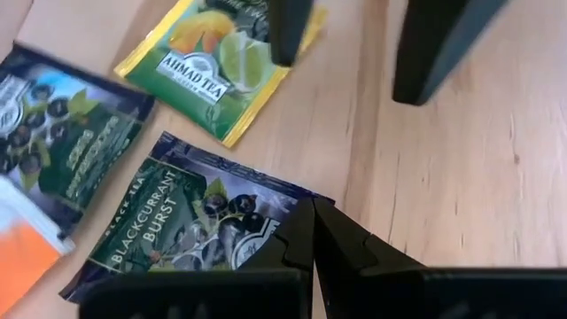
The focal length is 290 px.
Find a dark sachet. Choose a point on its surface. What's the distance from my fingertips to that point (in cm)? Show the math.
Where the fingertips would meet: pixel (316, 209), depth ≈ 10.9 cm
Dark sachet: pixel (73, 116), depth ≈ 12.0 cm
Ahead = object depth - fingertip depth = 12.0 - 10.9 = 1.1 cm
Right of the fingertips ≈ -10.0 cm
Down from the fingertips ≈ -3.7 cm
Straight-line distance = sqrt(ahead^2 + right^2 + down^2) = sqrt(1.1^2 + (-10.0)^2 + (-3.7)^2) = 10.7 cm
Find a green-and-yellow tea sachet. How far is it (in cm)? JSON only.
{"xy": [199, 63], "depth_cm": 12.7}
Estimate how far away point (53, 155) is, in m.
0.115
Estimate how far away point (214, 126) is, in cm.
12.0
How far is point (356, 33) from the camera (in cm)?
13.4
